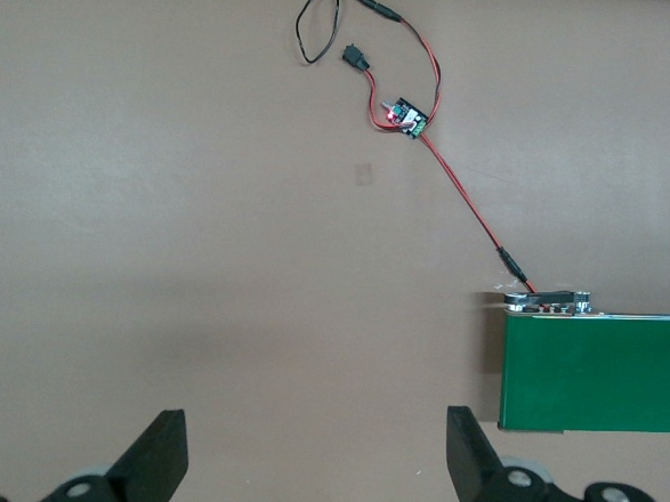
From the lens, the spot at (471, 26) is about 58.5 centimetres away.
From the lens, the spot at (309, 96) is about 59.8 centimetres away.
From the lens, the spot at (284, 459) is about 64.1 centimetres away.
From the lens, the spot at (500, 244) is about 60.7 centimetres away.
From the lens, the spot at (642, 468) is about 62.9 centimetres away.
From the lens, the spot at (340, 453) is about 63.8 centimetres away.
